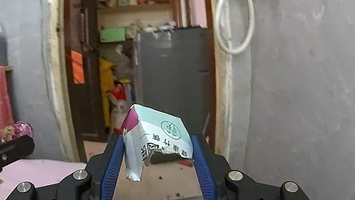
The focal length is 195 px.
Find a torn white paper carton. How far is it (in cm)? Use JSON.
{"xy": [155, 143], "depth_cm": 10.2}
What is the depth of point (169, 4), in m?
1.957
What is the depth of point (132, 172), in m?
0.103
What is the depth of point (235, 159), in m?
0.850
